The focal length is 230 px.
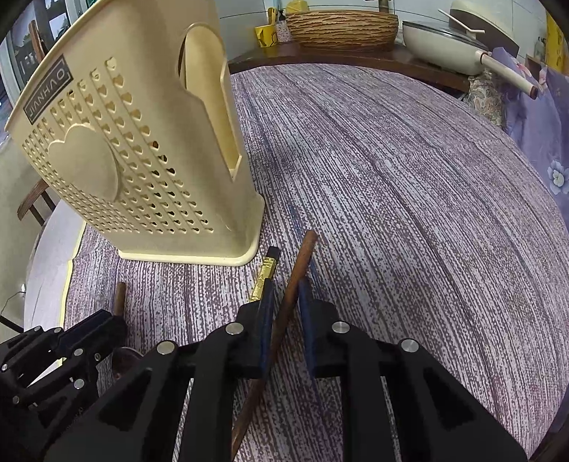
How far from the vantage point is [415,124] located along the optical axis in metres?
0.218

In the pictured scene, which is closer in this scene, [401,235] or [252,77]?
[401,235]

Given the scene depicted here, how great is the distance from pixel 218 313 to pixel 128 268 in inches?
3.79

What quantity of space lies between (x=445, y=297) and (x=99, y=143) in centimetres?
19.6

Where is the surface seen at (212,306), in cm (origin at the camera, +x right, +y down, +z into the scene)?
(-4.5, 4.7, 13.0)

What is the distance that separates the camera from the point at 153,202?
100 millimetres

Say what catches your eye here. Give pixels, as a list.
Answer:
- white pan (453, 44)
- wicker basket (340, 25)
- gold band (264, 276)

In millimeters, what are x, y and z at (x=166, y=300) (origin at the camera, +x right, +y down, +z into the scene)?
(-80, 48, 134)

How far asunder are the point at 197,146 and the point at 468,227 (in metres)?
0.186

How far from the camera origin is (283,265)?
14.1 cm

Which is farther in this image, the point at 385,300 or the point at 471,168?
the point at 471,168

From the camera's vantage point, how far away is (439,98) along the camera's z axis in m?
0.267

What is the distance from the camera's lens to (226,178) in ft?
0.338

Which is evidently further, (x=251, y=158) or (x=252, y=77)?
(x=252, y=77)

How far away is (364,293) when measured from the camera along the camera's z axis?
12.2 cm

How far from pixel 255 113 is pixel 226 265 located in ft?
0.721

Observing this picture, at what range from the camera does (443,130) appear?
0.687 feet

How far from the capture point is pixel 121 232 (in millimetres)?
130
